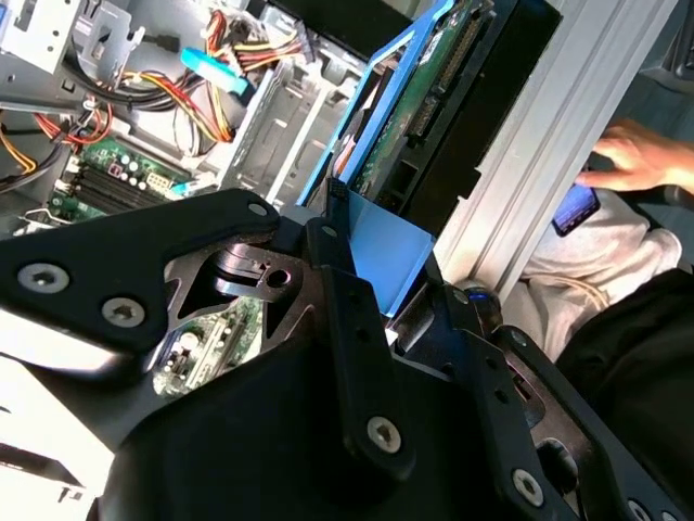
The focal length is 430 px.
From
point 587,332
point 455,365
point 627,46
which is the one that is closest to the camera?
point 455,365

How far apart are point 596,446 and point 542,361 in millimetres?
27

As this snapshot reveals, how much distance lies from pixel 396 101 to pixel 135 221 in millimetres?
113

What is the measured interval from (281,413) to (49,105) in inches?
14.88

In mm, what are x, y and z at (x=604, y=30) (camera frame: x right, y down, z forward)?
(279, -245, 457)

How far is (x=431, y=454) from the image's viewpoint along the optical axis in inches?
2.92

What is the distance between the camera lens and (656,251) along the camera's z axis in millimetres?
748

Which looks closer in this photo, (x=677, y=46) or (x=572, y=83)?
(x=572, y=83)

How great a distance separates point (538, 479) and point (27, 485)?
1.315 ft

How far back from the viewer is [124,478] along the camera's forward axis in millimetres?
53

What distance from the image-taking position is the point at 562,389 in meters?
0.108

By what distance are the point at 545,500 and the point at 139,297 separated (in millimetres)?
75

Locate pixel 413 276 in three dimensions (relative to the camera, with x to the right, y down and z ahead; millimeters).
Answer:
(21, 5, 133)

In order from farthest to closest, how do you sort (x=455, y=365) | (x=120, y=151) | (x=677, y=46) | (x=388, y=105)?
1. (x=677, y=46)
2. (x=120, y=151)
3. (x=388, y=105)
4. (x=455, y=365)

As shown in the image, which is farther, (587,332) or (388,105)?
(587,332)

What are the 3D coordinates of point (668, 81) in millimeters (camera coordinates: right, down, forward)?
(458, -251, 602)

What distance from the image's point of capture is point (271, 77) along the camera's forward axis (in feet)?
0.972

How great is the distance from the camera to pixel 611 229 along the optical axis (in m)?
0.711

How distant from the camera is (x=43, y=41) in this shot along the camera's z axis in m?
0.260

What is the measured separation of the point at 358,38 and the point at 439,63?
0.512 feet

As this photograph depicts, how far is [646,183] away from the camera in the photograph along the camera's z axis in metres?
0.602

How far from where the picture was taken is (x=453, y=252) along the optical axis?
1.662ft

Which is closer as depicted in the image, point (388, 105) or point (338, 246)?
point (338, 246)
